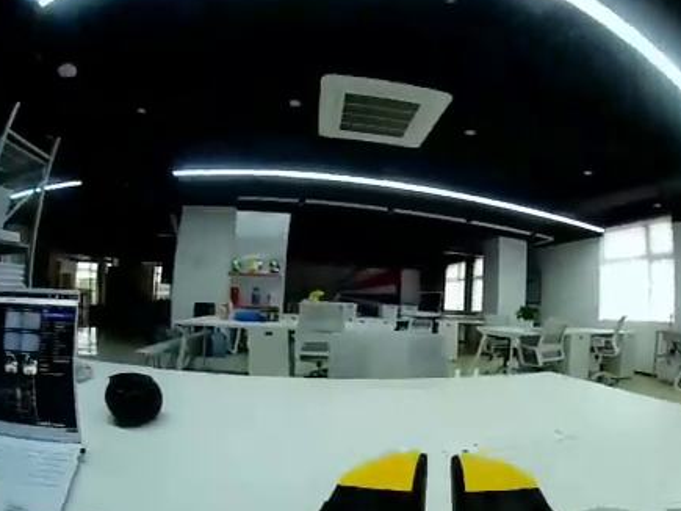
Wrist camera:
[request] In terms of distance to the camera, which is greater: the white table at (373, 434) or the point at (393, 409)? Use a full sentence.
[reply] Between the white table at (373, 434) and the point at (393, 409), the more distant from the lens is the point at (393, 409).
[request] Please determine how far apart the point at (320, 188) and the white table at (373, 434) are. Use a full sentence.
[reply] The point at (320, 188) and the white table at (373, 434) sit about 454 cm from each other.
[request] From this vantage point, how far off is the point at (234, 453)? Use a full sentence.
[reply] The distance between the lens and the point at (234, 453) is 45 cm.
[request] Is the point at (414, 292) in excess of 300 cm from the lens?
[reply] yes
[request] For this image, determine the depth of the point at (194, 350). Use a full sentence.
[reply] The estimated depth of the point at (194, 350) from the camera is 369 cm.
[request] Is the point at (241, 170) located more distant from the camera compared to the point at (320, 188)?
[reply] no
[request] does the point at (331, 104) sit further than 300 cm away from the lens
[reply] no
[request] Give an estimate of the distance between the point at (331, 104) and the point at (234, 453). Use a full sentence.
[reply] Between the point at (331, 104) and the point at (234, 453), the distance is 241 cm.
